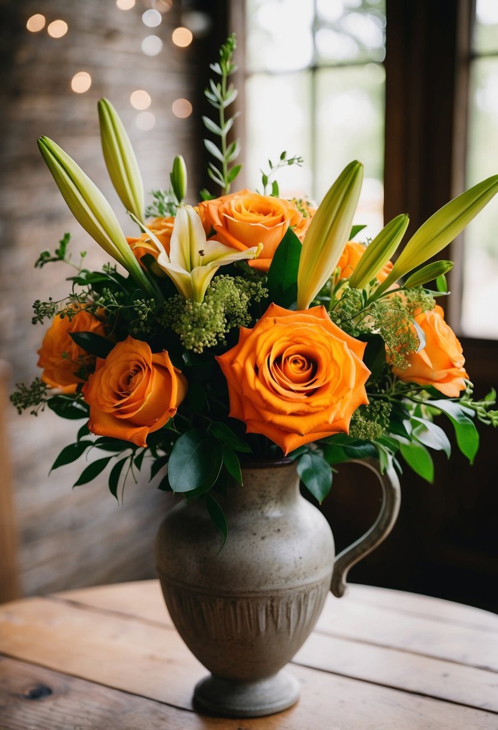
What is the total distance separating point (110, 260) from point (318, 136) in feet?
2.66

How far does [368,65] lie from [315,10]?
262mm

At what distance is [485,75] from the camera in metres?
2.23

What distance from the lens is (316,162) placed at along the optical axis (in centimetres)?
259

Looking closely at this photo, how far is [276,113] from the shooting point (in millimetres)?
2641

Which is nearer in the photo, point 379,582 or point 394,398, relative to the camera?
point 394,398

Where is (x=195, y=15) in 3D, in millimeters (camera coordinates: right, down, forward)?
(-179, -1166, 2602)

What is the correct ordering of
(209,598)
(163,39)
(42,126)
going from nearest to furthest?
(209,598) < (42,126) < (163,39)

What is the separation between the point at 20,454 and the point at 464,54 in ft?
5.52

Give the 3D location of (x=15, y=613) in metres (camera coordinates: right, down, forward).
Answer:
(-0.37, 0.39, 1.24)

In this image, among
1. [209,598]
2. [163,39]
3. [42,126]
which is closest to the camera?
[209,598]

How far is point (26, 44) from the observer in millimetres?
2037

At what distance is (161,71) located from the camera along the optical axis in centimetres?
252

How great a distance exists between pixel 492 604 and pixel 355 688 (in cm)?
151

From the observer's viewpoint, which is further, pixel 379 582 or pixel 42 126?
pixel 379 582

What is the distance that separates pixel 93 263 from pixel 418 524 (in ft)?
4.25

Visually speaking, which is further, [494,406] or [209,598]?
[494,406]

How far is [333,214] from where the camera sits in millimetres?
761

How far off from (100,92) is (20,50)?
314 mm

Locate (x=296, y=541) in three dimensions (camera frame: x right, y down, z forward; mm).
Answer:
(55, 203, 897)

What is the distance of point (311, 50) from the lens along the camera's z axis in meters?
2.52

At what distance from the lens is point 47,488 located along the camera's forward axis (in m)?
2.21

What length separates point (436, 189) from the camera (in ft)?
7.61
